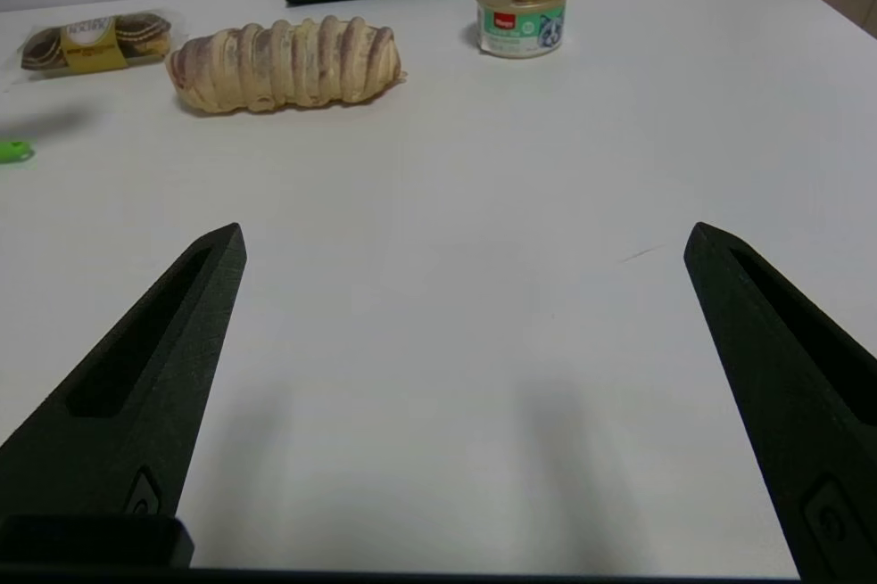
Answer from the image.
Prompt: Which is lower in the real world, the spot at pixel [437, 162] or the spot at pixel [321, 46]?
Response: the spot at pixel [437, 162]

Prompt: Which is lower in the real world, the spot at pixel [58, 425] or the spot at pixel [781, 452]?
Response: the spot at pixel [781, 452]

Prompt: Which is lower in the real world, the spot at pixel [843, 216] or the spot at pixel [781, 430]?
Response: the spot at pixel [843, 216]

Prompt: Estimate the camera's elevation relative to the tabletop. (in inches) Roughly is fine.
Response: 7 inches

